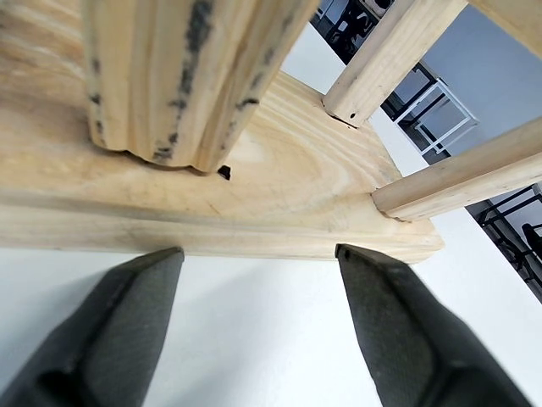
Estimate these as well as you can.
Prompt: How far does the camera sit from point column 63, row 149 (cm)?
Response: 8.0

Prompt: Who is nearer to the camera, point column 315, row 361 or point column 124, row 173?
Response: point column 124, row 173

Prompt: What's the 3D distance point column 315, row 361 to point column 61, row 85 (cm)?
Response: 15.1

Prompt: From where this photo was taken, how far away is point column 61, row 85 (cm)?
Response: 9.3

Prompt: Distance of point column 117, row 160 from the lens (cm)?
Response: 8.6

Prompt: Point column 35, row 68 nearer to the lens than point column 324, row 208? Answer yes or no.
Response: yes

